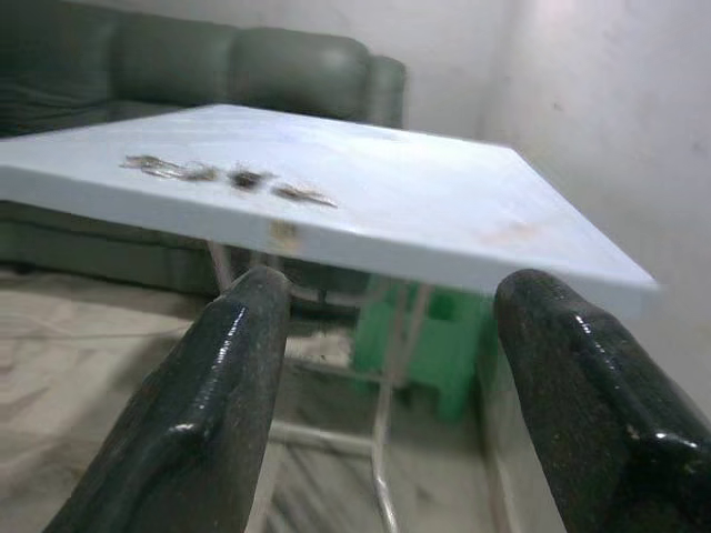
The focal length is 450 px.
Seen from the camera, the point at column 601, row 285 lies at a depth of 44 cm.
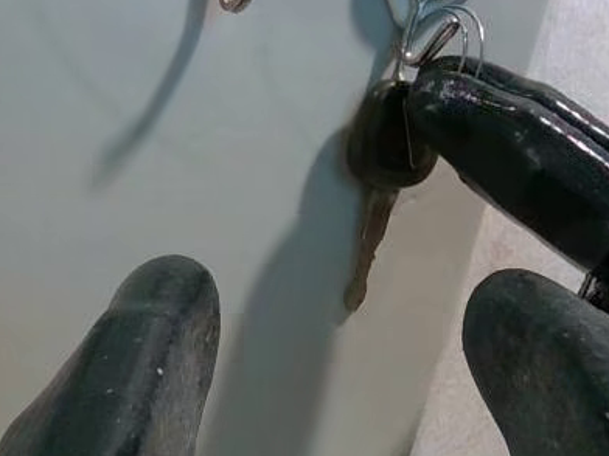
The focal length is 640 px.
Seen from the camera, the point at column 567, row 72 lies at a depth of 23 cm.
